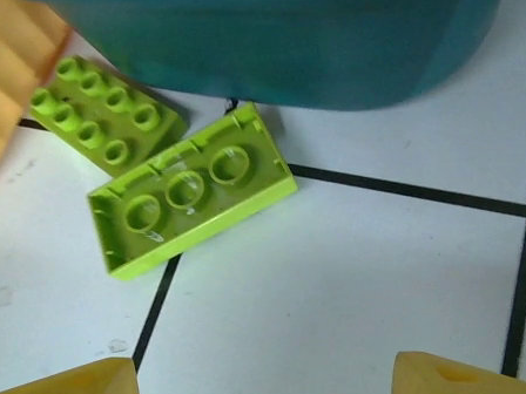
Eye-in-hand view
The long lime green brick at <227, 172> length, in cm?
6.3 cm
between the dark teal tray at <365, 38> and the long lime green brick at <227, 172> which is further from camera
the long lime green brick
